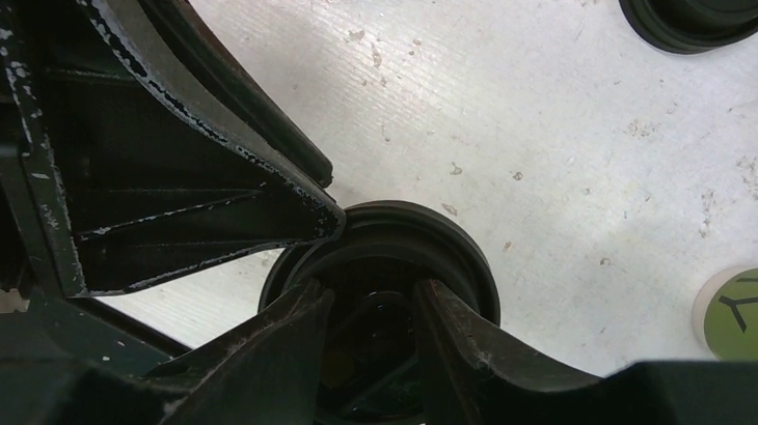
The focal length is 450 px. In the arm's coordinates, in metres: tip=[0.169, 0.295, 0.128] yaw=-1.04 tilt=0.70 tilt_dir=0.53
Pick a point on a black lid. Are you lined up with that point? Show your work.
Black lid: at (689, 17)
Spot straight below the gripper: (367, 284)
Gap right in the picture ≈ 0.165 m
Gap up in the picture ≈ 0.114 m
Picture right, in the arm's axes = (cos(yaw), sin(yaw)) = (cos(-1.04), sin(-1.04)) = (0.506, -0.862)
Picture up, in the arm's axes = (-sin(yaw), cos(yaw)) = (0.862, 0.506)
Move = gap right · picture right + gap up · picture up = 0.165 · (0.506, -0.862) + 0.114 · (0.862, 0.506) = (0.182, -0.085) m
Goal = tip + move = (0.169, 0.295) + (0.182, -0.085) = (0.351, 0.210) m
Length of the move = √(0.182² + (-0.085)²) = 0.201 m
Lined up (within 0.02 m)? 0.201 ≥ 0.02, so no
